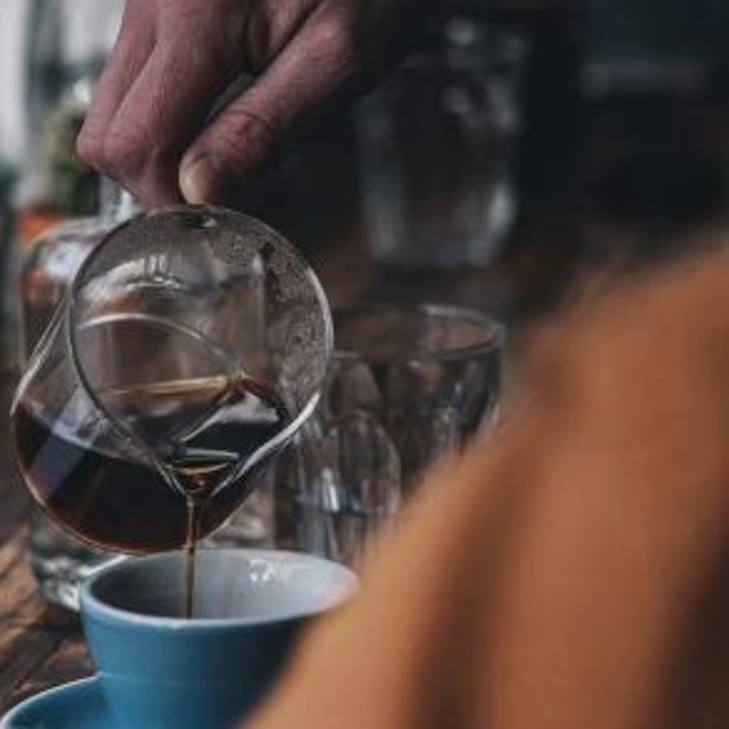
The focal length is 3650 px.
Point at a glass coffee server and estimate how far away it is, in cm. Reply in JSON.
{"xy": [172, 376], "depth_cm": 138.9}
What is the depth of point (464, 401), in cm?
142.6
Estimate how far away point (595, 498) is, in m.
0.935
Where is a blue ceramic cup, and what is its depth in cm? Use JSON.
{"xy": [202, 648], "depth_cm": 117.8}
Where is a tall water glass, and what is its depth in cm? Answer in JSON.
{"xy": [389, 419], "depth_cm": 142.4}
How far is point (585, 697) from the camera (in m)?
0.937
